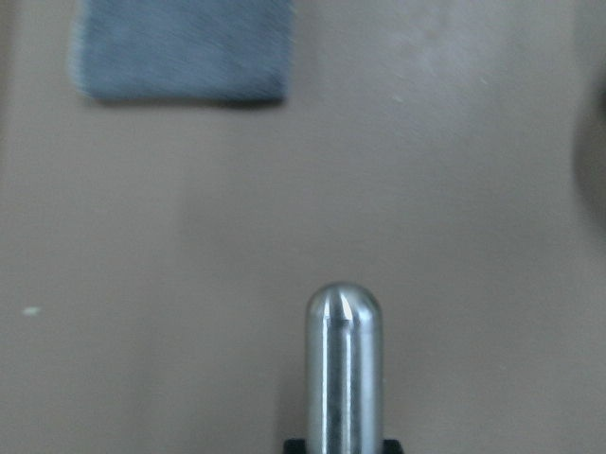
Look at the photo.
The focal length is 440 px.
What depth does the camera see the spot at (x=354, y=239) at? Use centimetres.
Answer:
About 24.0 cm.
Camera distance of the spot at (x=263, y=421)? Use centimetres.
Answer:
23.8 cm or so.
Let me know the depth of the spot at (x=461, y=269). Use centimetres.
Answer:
23.2 cm from the camera.
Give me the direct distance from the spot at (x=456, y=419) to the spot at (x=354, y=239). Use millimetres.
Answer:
Somewhere around 107 mm.
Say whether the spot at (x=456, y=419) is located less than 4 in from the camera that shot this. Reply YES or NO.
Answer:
NO
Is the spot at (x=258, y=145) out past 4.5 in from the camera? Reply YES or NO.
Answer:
YES
